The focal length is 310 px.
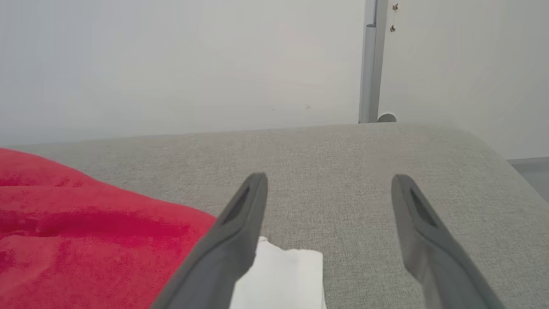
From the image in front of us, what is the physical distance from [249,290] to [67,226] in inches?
5.41

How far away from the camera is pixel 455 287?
0.063 metres

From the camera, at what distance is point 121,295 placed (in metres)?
0.213

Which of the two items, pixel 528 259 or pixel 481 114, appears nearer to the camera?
pixel 528 259

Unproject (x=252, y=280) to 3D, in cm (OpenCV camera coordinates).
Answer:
(-1.4, 8.5, 22.4)

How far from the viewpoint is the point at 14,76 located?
543mm

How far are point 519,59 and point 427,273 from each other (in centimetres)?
69.5

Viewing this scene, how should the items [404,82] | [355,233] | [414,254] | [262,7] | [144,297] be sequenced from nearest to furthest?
1. [414,254]
2. [144,297]
3. [355,233]
4. [262,7]
5. [404,82]

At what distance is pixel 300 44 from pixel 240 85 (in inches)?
4.98

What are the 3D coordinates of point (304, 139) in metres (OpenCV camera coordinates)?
(0.037, -0.019, 0.391)

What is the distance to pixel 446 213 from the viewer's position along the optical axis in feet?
0.889

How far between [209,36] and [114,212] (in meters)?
0.351

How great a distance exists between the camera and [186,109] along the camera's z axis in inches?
22.73

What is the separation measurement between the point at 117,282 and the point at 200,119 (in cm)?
39.7

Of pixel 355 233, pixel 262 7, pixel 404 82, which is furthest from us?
pixel 404 82

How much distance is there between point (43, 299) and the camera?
21.3 centimetres

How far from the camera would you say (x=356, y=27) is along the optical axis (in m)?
0.494

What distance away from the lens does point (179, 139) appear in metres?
0.419

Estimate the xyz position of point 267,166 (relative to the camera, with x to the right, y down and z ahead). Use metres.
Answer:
(-0.007, 0.013, 0.348)

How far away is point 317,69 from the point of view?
0.535 metres

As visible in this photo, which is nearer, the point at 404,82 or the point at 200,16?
the point at 200,16

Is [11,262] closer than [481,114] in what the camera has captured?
Yes

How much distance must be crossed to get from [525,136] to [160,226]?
0.802m
